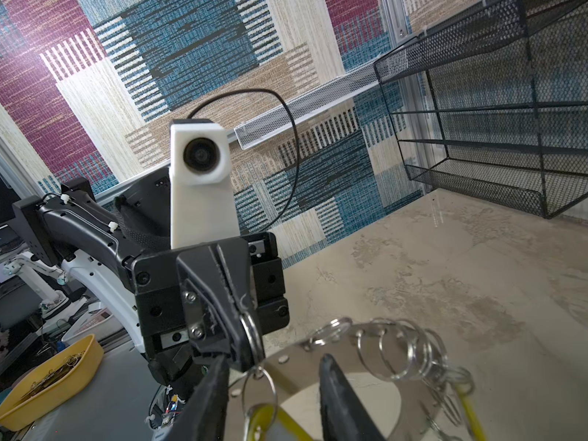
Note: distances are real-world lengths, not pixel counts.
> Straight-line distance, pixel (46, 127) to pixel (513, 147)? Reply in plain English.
The straight-line distance between pixel (46, 127) and pixel (513, 147) is 102.2 cm.
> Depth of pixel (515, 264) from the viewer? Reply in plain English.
In this image, the depth of pixel (515, 264) is roughly 46.0 cm.
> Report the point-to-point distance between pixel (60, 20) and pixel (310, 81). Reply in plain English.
The distance of pixel (60, 20) from pixel (310, 81) is about 59.5 cm.
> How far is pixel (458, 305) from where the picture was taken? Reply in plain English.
Measured from the camera, pixel (458, 305) is 43.4 cm away.
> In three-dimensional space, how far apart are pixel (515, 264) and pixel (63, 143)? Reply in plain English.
Going straight from pixel (515, 264) to pixel (63, 143) covers 100.4 cm.
